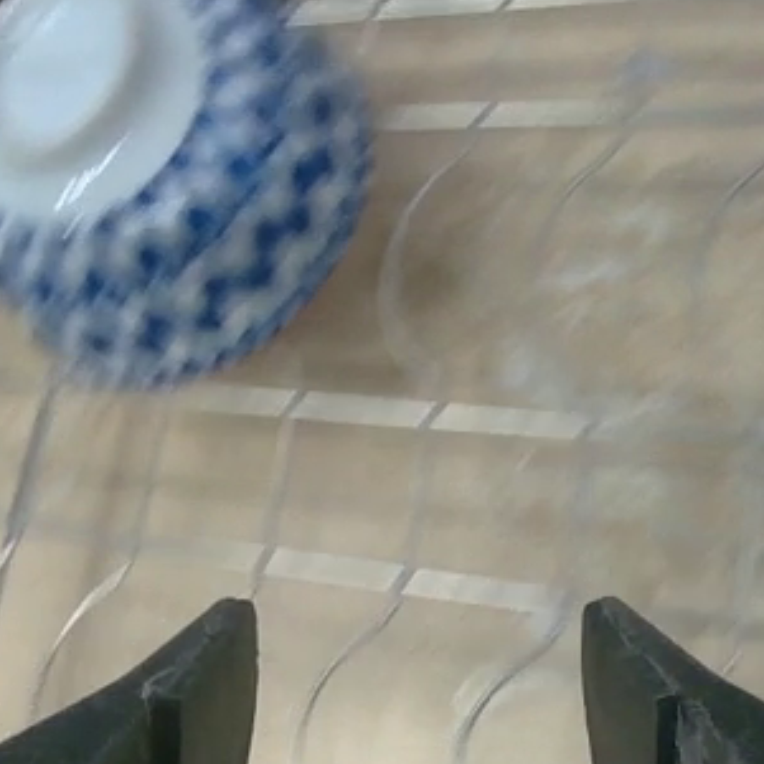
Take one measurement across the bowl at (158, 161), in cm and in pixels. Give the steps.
Actual span ≈ 9.7 cm
Edges: (6, 300), (286, 21)
Apparent span = √((286 − 6)² + (300 − 21)²) = 395 px
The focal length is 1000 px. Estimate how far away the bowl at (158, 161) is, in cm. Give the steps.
Depth = focal length × actual span / apparent span = 1000 × 9.7 / 395 = 24.6 cm
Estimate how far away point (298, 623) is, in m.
0.292
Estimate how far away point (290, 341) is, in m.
0.315
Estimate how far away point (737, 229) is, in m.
0.279
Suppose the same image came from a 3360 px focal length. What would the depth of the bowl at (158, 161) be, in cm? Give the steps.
Depth = focal length × actual span / apparent span = 3360 × 9.7 / 395 = 82.5 cm
